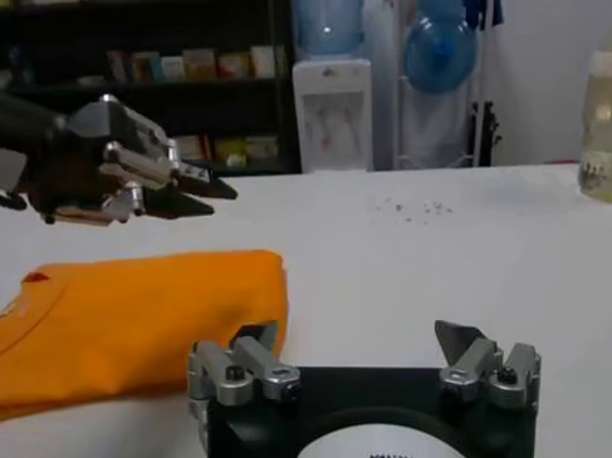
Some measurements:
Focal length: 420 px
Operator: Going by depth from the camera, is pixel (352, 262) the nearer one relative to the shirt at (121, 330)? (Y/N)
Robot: N.
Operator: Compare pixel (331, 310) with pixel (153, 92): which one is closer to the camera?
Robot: Pixel (331, 310).
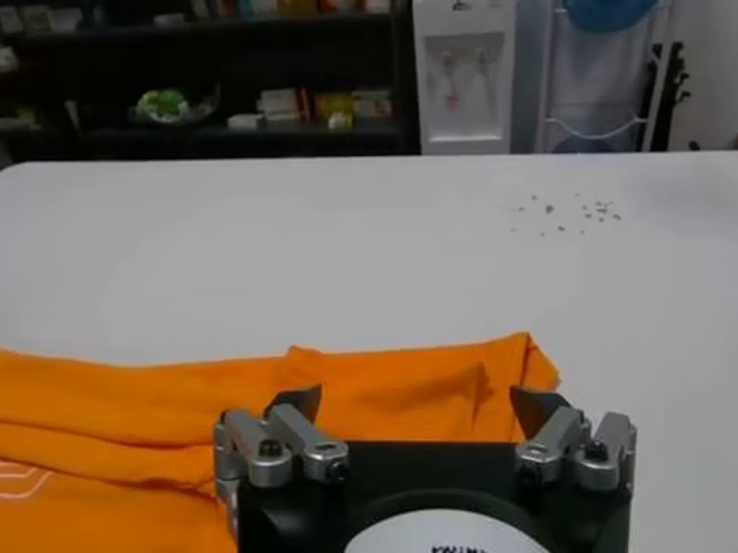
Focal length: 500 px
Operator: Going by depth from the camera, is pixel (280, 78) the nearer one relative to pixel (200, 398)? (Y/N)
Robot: N.
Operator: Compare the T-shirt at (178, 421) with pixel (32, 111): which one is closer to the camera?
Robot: The T-shirt at (178, 421).
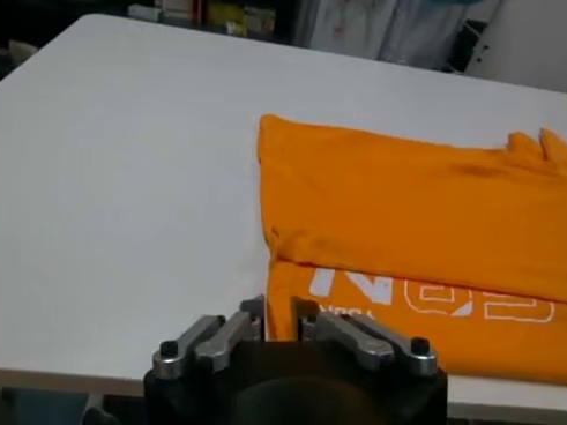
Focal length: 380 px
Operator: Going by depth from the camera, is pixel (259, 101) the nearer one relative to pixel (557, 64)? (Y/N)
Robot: Y.
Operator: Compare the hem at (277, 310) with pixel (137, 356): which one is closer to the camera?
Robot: Pixel (137, 356).
